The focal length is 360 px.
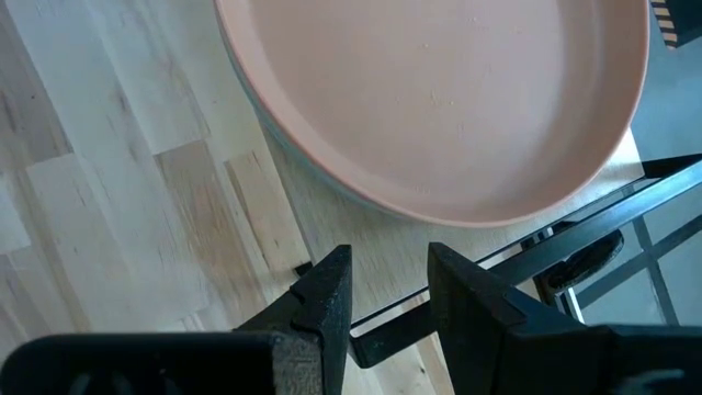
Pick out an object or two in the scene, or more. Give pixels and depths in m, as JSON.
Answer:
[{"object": "peach plate", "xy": [440, 89], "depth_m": 0.151}]

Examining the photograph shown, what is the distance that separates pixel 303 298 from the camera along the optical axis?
0.227 feet

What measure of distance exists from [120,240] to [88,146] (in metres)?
0.069

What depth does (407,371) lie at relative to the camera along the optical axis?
315 millimetres

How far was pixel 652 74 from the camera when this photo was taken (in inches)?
66.13

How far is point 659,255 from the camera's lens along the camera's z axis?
5.402 feet

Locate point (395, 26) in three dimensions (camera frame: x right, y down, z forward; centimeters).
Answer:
(1.5, -7.2, 14.8)

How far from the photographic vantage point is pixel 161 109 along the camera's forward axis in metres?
0.262

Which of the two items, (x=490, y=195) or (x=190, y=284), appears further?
(x=190, y=284)

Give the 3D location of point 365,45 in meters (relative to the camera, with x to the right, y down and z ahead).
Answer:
(0.003, -0.062, 0.144)

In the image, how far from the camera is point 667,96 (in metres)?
1.706

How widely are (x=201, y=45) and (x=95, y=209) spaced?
0.467ft

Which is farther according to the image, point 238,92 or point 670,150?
point 670,150

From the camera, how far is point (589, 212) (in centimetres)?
18.9

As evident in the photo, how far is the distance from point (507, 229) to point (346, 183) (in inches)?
3.90

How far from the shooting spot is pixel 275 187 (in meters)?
0.286

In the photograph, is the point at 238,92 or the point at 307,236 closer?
the point at 307,236

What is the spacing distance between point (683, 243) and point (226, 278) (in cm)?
220.3
